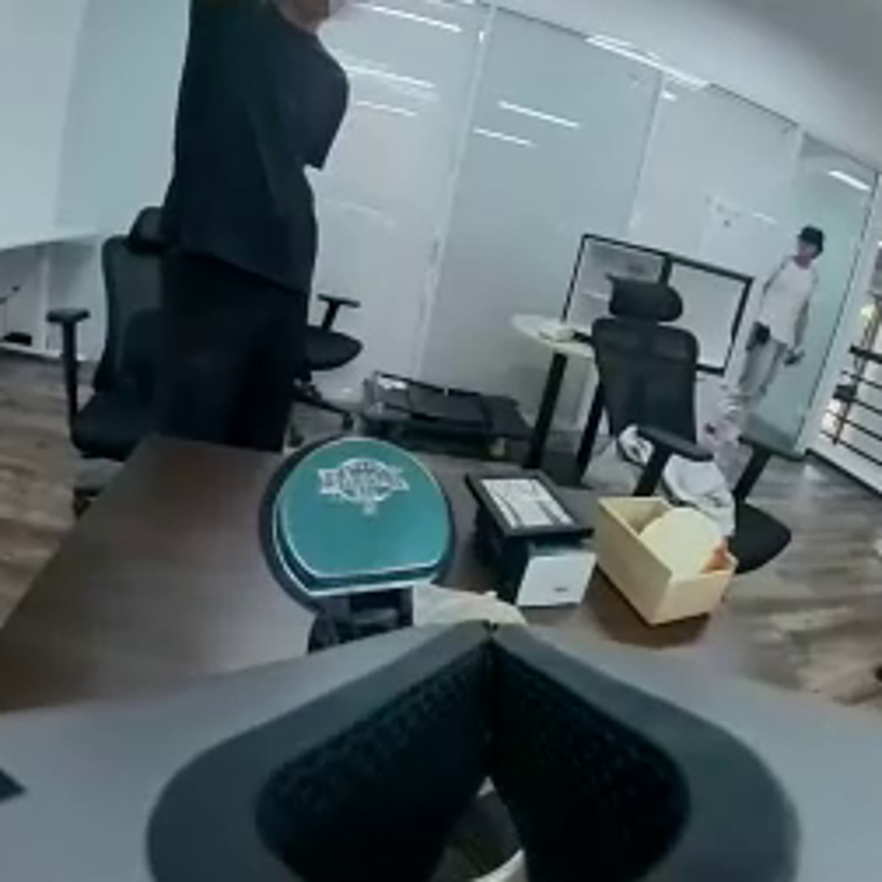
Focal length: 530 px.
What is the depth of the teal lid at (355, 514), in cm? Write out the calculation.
Real span ≈ 8.6 cm
Endpoints: (262, 534), (444, 497)
Apparent span = √((444 - 262)² + (534 - 497)²) = 186 px
Distance from the camera = focal length · real span / apparent span = 530 · 8.6 / 186 = 24.5 cm
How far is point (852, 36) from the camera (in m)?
3.004
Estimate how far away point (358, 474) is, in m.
0.241
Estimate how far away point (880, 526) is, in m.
2.912
